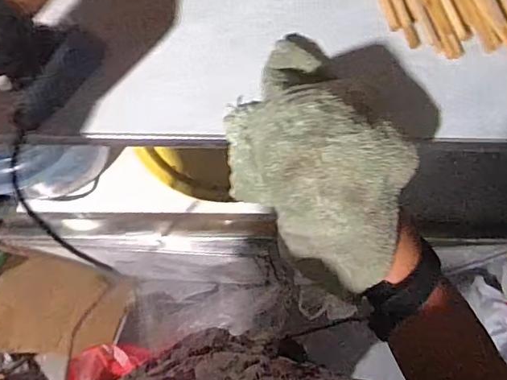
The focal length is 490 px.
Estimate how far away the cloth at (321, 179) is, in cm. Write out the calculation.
Edges: (232, 106), (393, 263)
Physical size ≈ 14.7 cm
Size in the image = √((393 - 232)² + (263 - 106)²) = 225 px
Depth = focal length × physical size / size in the image = 490 × 14.7 / 225 = 32.0 cm
